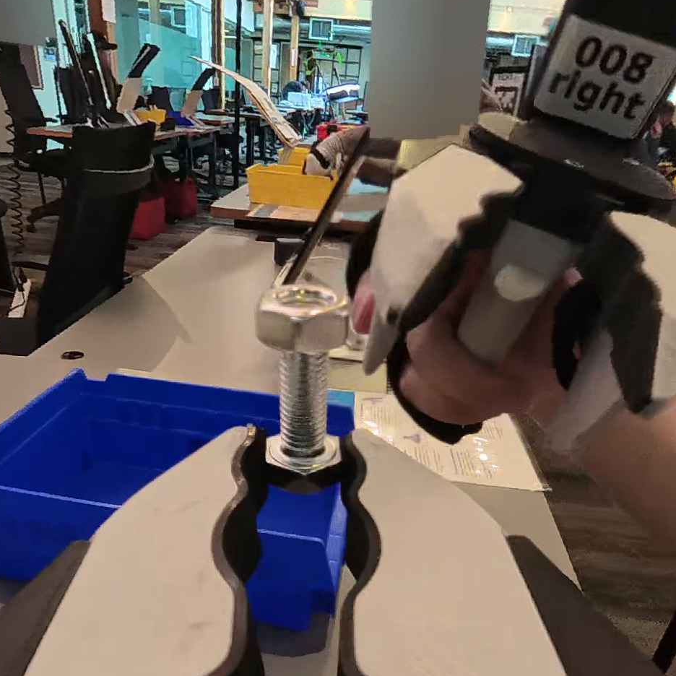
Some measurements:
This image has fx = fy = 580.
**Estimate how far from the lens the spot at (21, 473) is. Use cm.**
Roughly 47.4 cm from the viewpoint.

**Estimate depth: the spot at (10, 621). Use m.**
That's 0.070 m.

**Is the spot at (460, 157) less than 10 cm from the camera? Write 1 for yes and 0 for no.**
0

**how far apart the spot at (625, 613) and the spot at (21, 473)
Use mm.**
1517 mm or so.

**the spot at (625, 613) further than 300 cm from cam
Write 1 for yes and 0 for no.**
0

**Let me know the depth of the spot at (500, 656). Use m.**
I'd say 0.068 m.

